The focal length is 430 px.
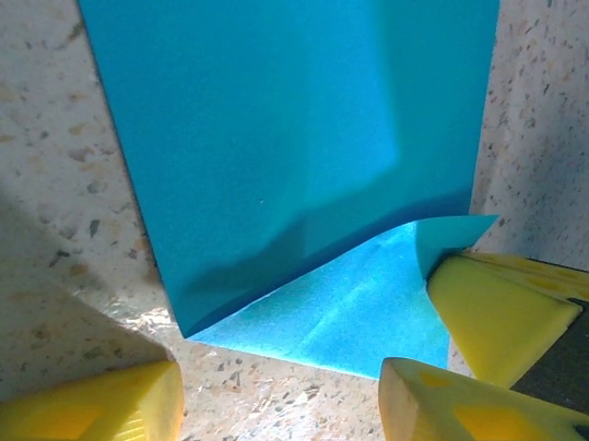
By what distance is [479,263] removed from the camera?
0.132m

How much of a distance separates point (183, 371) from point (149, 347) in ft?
0.038

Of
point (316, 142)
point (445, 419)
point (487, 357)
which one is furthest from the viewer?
point (487, 357)

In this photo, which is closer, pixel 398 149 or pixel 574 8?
pixel 398 149

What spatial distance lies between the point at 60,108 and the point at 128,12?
0.018m

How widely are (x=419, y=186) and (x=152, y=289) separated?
0.078 metres

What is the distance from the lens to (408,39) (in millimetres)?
100

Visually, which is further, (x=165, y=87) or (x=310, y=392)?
(x=310, y=392)

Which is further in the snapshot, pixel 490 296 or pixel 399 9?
pixel 490 296

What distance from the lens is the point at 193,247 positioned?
8.3 centimetres

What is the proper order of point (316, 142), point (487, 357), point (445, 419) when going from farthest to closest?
point (487, 357), point (316, 142), point (445, 419)

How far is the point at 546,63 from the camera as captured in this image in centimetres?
14.3

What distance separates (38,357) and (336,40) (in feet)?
0.268

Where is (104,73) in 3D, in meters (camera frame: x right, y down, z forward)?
(-0.029, -0.022, 0.062)

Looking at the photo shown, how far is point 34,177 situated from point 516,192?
157 mm

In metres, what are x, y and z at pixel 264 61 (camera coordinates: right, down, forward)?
(-0.006, -0.030, 0.079)

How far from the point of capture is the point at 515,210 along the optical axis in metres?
0.166

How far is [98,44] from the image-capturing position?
0.199 ft

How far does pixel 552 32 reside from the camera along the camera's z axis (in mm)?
138

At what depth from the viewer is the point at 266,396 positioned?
112 mm

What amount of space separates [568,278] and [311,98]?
10.5 centimetres

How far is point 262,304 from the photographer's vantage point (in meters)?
0.098

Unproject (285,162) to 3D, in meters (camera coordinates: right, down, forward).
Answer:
(-0.002, -0.012, 0.090)
